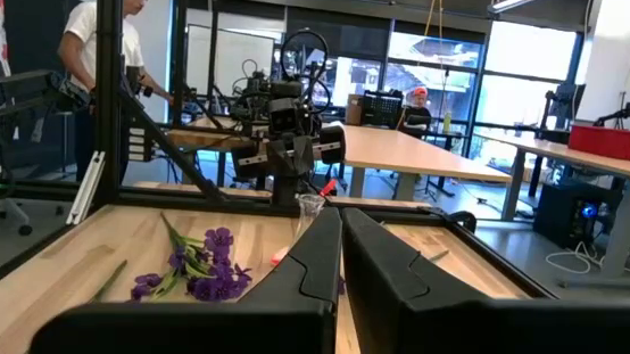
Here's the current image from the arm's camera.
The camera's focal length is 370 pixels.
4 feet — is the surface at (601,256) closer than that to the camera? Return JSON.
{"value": false}
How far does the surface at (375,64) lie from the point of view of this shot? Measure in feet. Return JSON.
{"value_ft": 15.2}
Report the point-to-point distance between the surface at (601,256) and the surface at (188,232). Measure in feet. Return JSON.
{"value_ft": 11.2}
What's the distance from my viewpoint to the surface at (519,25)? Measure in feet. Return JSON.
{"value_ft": 15.0}
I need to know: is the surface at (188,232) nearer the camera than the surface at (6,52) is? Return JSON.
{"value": true}
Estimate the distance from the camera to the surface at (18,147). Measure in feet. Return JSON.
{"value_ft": 8.0}
